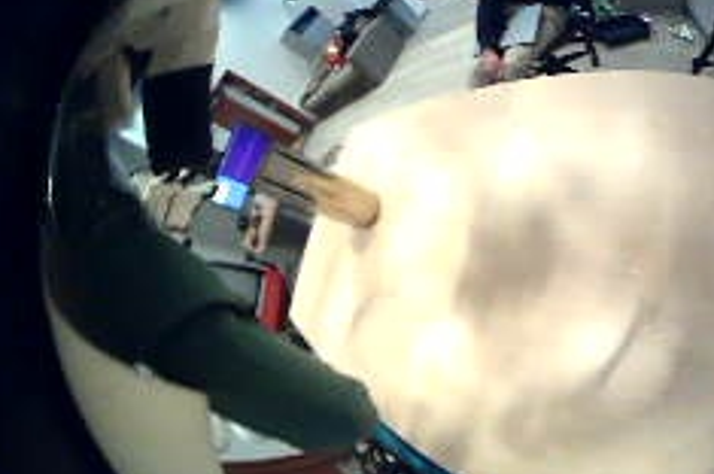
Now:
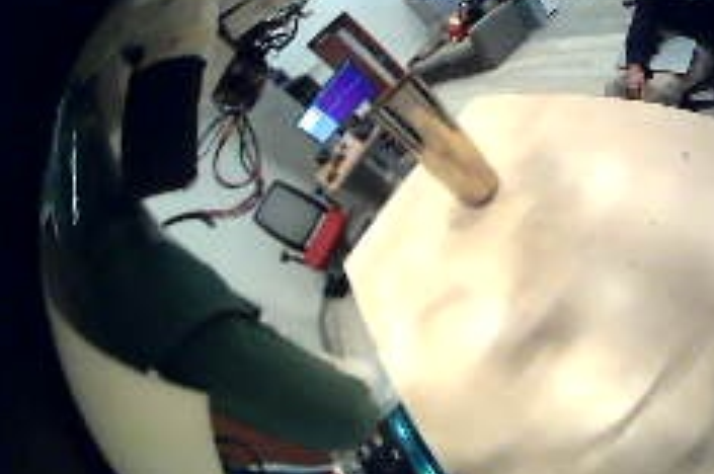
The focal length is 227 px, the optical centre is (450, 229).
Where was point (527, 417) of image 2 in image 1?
[456, 379]
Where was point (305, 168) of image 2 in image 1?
[232, 241]
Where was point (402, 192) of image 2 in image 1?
[316, 235]
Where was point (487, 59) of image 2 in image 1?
[371, 77]
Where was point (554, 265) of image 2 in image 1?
[434, 252]
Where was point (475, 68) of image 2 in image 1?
[362, 89]
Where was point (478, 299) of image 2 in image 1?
[392, 300]
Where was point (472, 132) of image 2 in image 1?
[356, 161]
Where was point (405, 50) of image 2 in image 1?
[294, 90]
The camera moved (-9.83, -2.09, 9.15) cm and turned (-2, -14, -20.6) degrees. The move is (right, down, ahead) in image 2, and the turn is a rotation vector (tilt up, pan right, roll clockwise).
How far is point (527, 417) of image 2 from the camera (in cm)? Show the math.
In image 1: (456, 379)
Lens distortion: too large to triangulate
Depth ≈ 24.2 cm
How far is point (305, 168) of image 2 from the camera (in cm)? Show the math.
In image 1: (232, 241)
Lens distortion: too large to triangulate
Depth ≈ 208.3 cm
